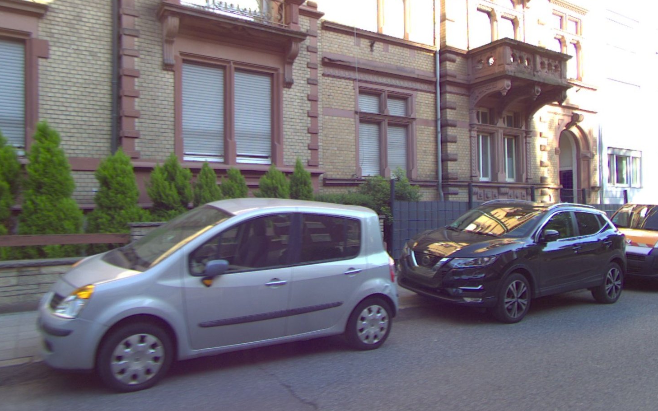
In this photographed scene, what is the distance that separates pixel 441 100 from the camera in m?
13.5

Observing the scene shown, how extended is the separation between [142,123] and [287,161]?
3.37 m

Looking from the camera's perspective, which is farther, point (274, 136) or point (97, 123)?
point (274, 136)

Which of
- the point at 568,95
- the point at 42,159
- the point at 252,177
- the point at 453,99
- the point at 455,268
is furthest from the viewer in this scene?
the point at 568,95

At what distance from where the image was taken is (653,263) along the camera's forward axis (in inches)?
349

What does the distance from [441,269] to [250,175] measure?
5066 millimetres

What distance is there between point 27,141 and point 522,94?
13405mm

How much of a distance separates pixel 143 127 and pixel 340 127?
5037 mm

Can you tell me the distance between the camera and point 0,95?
7563mm

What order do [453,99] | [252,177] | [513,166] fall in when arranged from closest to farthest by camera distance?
[252,177]
[453,99]
[513,166]

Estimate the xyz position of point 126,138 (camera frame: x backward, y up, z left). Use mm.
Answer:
(-8411, 1252, 3957)

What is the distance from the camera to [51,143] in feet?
22.3

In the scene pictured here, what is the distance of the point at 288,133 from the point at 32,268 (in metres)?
6.13

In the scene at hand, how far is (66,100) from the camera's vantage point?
803 cm

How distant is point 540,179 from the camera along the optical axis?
52.5 ft

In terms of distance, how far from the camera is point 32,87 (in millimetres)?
7700

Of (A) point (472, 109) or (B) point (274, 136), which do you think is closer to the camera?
(B) point (274, 136)

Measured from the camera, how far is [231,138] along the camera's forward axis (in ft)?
31.5

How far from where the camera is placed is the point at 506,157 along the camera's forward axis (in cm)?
1593

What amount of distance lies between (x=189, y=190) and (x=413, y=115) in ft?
24.3

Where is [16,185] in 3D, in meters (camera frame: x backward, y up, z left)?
(-6.82, 0.30, 5.05)

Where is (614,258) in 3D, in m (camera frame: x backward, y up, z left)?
(-8.06, -0.88, -4.91)

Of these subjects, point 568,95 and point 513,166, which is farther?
point 568,95
